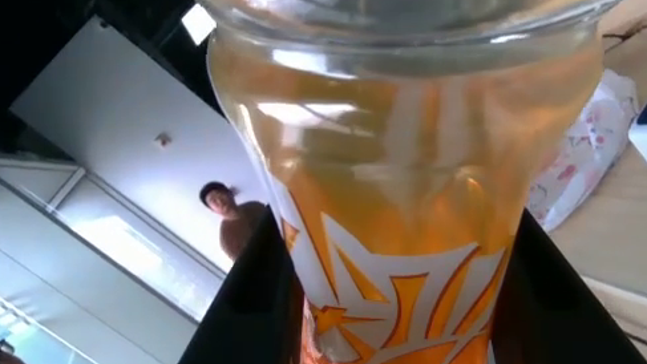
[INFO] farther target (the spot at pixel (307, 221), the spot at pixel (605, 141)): The spot at pixel (605, 141).
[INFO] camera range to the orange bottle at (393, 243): 2.9 inches.
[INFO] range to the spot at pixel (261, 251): 3.7 inches.
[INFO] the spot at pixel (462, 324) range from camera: 3.2 inches.
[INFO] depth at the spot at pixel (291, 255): 3.4 inches.
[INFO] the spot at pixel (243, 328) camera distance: 3.0 inches.
